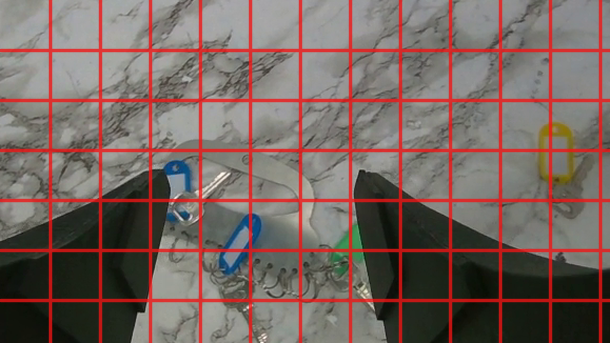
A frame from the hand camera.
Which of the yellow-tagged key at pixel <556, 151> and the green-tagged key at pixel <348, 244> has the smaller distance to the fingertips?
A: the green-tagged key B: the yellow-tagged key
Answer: A: the green-tagged key
